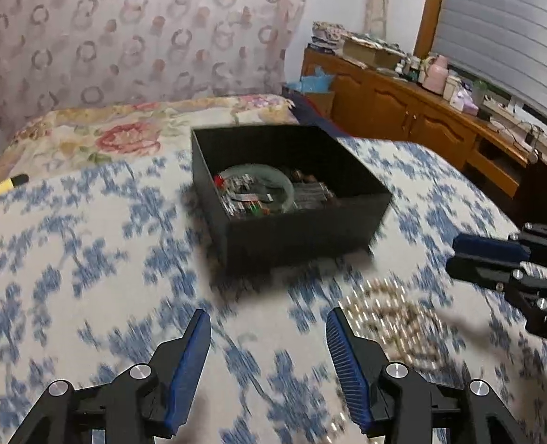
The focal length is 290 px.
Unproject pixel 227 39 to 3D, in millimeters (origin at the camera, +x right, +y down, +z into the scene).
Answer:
(-313, -1290, 1741)

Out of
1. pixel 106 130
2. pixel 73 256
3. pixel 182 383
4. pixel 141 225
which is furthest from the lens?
pixel 106 130

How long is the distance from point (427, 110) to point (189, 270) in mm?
1498

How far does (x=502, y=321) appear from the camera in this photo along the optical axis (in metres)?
0.194

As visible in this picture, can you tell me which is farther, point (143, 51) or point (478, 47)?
point (143, 51)

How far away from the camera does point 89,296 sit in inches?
6.49

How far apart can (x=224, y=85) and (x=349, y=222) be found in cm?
207.5

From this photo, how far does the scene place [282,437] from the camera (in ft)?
0.398

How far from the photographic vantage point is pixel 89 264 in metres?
0.184

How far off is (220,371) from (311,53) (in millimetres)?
2325

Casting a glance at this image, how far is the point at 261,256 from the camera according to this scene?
0.626 ft

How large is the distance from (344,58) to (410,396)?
2067 millimetres

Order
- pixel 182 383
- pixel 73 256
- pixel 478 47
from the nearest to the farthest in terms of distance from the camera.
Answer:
pixel 182 383
pixel 73 256
pixel 478 47

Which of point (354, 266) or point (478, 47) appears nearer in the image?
point (354, 266)

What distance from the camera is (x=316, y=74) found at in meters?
1.908

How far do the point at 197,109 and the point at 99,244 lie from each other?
114.3 cm

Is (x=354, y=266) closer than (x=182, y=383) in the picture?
No

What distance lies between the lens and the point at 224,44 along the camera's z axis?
1.756 meters

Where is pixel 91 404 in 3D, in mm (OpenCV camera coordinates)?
(-53, 52, 59)

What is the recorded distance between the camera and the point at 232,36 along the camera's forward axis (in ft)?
5.697

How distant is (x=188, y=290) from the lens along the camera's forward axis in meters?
0.184

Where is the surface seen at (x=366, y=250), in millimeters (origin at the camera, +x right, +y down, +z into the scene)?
(79, 23, 238)

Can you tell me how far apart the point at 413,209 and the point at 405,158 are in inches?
5.52
